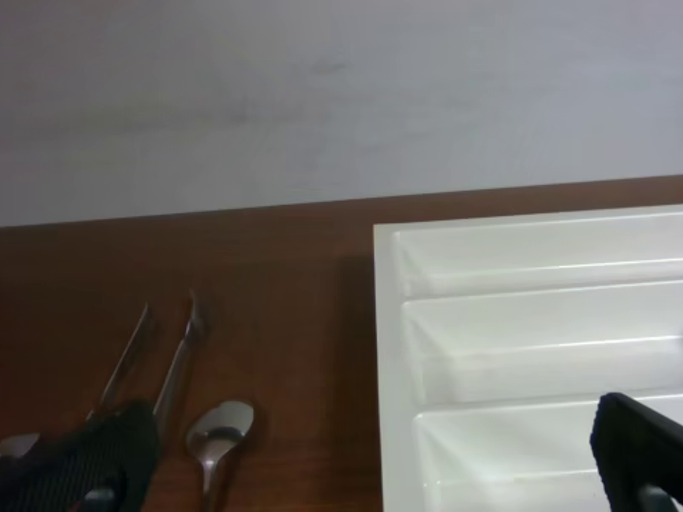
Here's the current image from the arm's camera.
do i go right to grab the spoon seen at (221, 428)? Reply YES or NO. NO
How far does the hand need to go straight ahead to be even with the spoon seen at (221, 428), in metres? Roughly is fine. The spoon seen at (221, 428): 0.15 m.
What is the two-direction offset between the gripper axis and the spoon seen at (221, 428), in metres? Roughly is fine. It's 0.10 m to the left and 0.16 m down.
